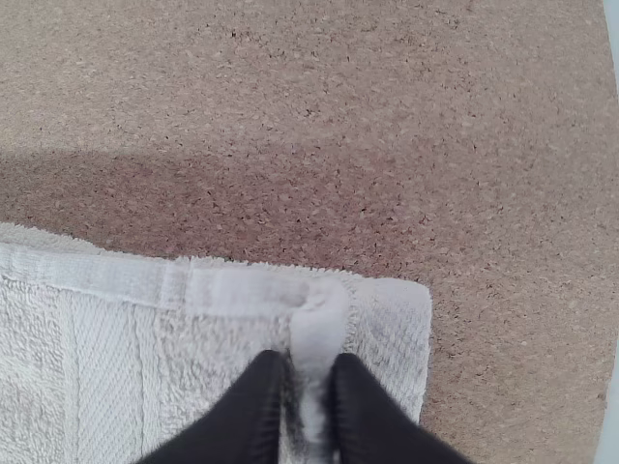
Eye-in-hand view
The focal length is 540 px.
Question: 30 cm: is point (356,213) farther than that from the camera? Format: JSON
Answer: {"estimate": false}

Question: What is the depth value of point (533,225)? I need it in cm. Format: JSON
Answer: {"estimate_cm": 14.5}

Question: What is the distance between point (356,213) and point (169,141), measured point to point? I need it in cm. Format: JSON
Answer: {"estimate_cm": 5.7}

